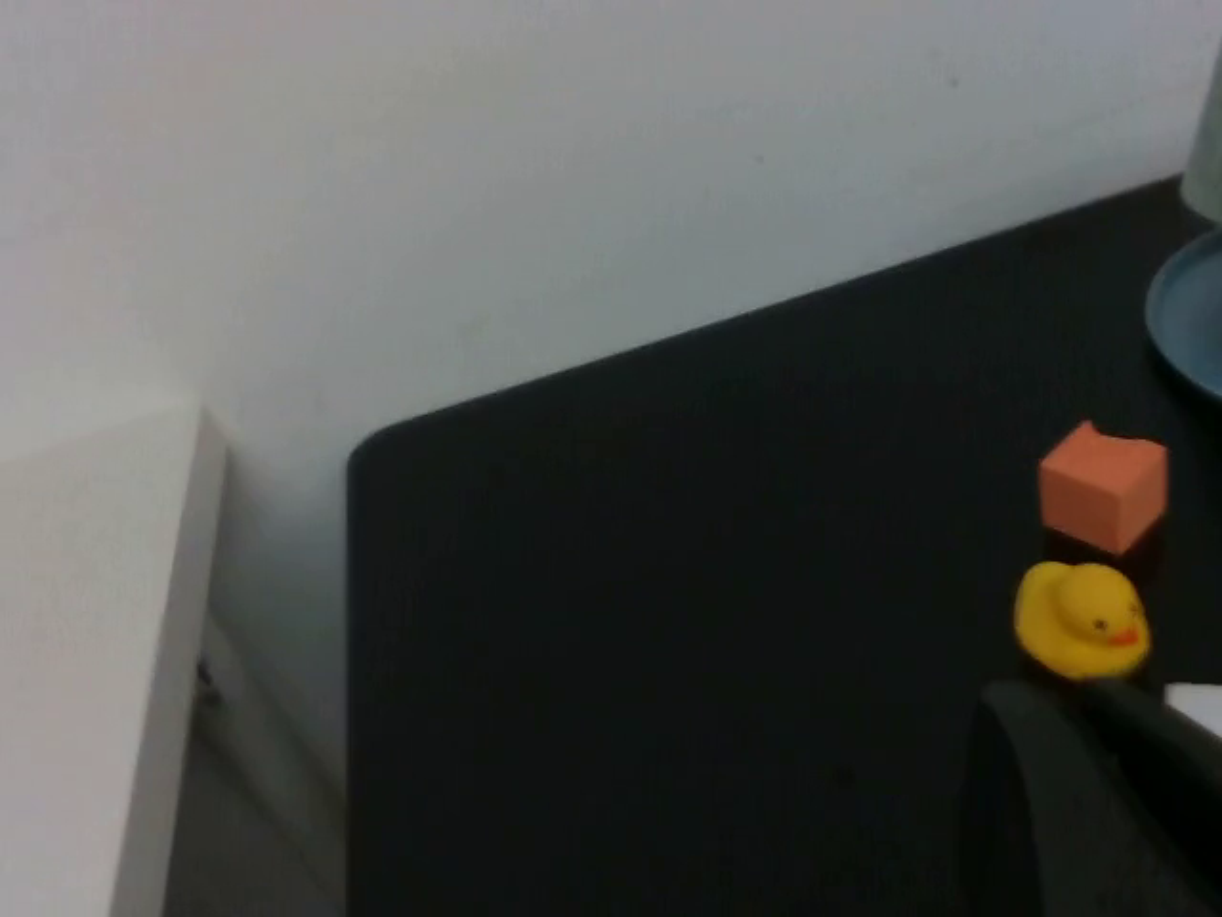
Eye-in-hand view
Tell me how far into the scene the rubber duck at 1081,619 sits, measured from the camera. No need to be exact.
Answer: Looks like 19 in.
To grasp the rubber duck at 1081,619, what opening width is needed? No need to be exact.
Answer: 2 in wide.
